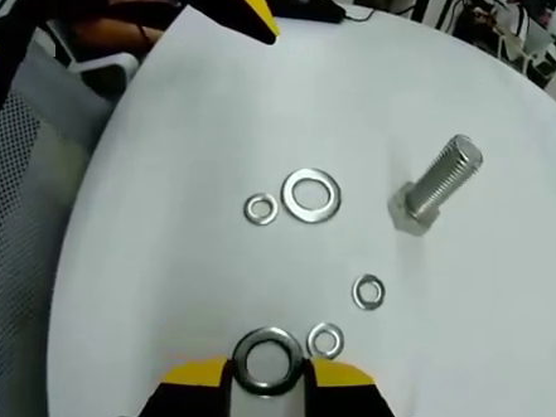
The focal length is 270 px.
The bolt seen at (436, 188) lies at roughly 119 mm from the camera.
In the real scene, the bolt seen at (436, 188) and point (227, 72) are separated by 192 mm, point to point.
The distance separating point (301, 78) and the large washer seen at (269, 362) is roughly 214 mm.
